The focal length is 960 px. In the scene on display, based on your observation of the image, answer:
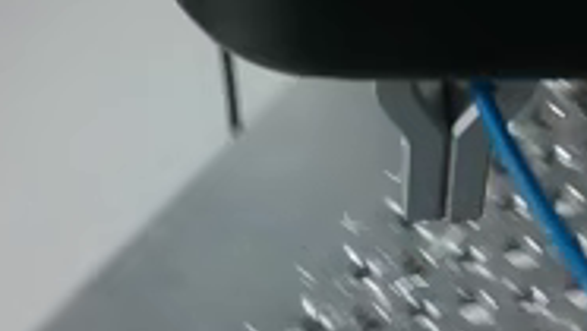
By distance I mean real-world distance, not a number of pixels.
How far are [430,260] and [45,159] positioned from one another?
0.127 metres

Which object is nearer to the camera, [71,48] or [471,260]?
[471,260]

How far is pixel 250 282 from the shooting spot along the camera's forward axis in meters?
0.265

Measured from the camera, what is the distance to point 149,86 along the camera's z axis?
314 millimetres

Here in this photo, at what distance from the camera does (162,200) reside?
29.0cm

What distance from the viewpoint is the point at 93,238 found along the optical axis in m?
0.287

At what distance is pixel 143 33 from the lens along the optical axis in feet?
1.071

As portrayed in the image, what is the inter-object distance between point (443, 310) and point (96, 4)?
0.167 metres

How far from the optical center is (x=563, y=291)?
24.6 centimetres

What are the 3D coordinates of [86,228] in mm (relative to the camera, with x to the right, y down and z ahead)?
(-61, 19, 289)

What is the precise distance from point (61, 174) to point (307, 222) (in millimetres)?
82

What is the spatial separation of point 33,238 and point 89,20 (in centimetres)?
8.3

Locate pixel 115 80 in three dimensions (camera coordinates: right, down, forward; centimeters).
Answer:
(-5.8, -2.8, 31.8)

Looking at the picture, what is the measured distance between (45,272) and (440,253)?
0.114 metres

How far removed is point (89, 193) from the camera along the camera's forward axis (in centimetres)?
29.6

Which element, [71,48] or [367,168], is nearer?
[367,168]

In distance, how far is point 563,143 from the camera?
0.881 ft

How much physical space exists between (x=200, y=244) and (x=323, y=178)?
4.0 cm

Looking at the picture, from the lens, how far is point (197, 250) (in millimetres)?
273

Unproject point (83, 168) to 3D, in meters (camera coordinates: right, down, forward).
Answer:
(-0.064, 0.001, 0.302)
